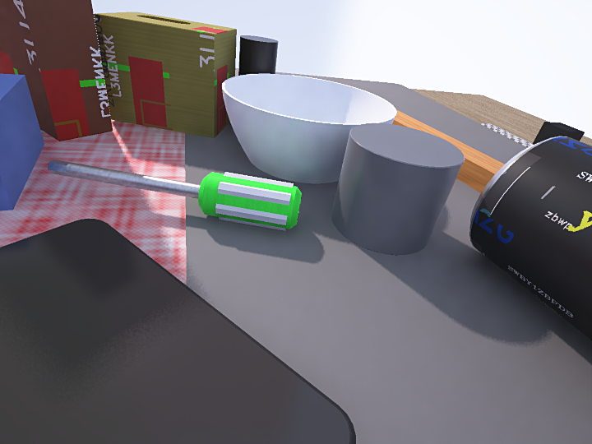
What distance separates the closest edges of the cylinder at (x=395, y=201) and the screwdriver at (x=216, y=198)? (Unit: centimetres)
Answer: 2.0 cm.
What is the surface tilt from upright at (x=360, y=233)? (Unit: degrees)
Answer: 0°.
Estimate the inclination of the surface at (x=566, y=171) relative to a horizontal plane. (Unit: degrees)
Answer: 37°.
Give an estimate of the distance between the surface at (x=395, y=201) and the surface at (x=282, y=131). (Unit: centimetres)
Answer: 7.6 cm.
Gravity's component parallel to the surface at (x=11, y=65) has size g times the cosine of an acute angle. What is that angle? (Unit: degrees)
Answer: 0°.
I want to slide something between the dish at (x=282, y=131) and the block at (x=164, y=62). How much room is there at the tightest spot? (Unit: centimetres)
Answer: 1.2 cm.
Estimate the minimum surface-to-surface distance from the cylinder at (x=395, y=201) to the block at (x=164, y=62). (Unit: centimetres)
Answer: 12.1 cm.
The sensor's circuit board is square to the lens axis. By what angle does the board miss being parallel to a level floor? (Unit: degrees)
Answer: 57°.
